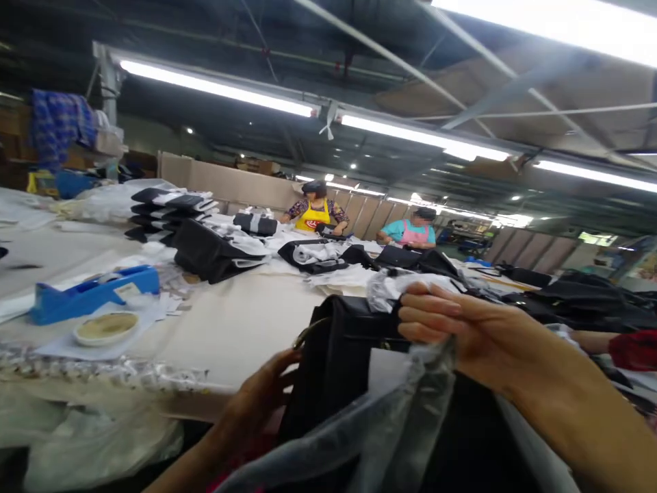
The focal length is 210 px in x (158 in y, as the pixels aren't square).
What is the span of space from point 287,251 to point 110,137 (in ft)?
4.789

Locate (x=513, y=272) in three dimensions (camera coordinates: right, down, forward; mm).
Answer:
(1781, 335, 2167)

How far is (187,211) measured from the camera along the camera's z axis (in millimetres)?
1003

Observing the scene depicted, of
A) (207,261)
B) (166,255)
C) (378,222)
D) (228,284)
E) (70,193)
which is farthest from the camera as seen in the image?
(378,222)

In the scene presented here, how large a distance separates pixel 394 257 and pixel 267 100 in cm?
147.2

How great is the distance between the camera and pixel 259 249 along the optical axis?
80.4 cm

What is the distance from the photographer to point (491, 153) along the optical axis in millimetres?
1463

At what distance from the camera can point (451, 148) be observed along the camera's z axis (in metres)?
1.471

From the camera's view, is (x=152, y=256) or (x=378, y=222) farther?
(x=378, y=222)

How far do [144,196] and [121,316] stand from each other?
2.285 ft

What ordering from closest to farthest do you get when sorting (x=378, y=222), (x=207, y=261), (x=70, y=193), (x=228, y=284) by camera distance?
(x=207, y=261), (x=228, y=284), (x=70, y=193), (x=378, y=222)

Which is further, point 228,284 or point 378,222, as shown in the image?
point 378,222

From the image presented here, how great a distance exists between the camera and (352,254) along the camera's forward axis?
1183 millimetres

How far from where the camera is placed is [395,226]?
7.723 ft

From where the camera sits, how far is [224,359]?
429 millimetres

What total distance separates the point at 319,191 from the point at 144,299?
1.635 m

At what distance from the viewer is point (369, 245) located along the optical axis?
1.791 metres

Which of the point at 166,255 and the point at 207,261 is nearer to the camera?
the point at 207,261

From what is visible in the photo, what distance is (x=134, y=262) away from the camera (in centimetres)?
71.0

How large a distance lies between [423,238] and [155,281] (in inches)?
90.35

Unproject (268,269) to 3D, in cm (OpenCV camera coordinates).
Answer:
(-25.3, 12.7, 88.9)

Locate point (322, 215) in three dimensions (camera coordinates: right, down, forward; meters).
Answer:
(-0.056, -0.352, 1.839)

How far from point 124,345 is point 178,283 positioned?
0.275m
